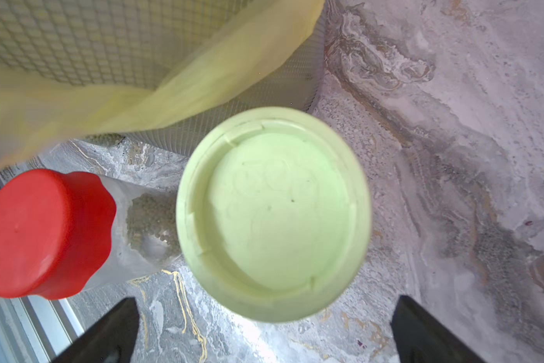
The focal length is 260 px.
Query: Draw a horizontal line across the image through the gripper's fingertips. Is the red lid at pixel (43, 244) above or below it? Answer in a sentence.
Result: In the image, the red lid at pixel (43, 244) is above the gripper's fingertips.
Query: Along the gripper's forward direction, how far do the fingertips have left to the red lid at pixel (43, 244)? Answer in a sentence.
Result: The gripper's remaining advance to be level with the red lid at pixel (43, 244) is 40 mm.
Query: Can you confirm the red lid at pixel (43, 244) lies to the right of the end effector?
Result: nope
